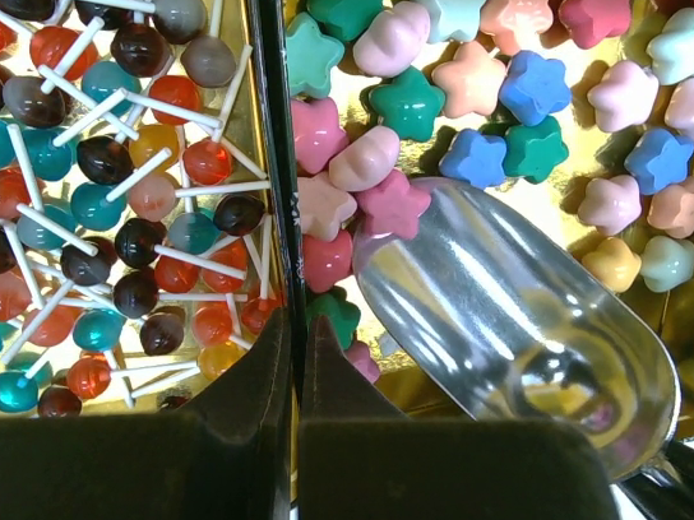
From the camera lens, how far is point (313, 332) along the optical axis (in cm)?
12.3

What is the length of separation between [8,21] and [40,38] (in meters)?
0.010

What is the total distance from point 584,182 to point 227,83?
13.9cm

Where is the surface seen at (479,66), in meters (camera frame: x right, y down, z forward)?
(0.043, -0.063, 0.164)

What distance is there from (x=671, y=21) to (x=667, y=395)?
0.419 ft

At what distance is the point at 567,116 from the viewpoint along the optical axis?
0.185 meters

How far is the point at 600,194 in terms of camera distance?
19.4cm

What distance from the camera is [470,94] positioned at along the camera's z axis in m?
0.166

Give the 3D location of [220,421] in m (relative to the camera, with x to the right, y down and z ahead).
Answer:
(-0.019, 0.024, 0.072)

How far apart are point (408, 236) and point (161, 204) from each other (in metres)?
0.078

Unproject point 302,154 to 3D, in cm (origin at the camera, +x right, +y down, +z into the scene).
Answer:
(-1.3, -3.2, 15.1)

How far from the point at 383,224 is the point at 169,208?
0.067 m

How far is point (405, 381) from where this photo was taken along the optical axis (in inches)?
8.24

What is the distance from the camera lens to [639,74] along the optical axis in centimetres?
17.6

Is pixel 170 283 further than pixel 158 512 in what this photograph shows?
Yes

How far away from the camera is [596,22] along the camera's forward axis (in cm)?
16.4

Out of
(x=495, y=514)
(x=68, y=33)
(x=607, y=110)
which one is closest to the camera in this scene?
(x=495, y=514)

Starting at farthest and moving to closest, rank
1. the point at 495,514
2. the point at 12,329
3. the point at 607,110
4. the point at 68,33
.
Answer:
1. the point at 607,110
2. the point at 12,329
3. the point at 68,33
4. the point at 495,514

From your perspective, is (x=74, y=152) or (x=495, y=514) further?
(x=74, y=152)

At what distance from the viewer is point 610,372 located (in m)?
0.163

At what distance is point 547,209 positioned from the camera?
0.648 ft

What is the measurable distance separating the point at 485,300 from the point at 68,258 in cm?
13.1
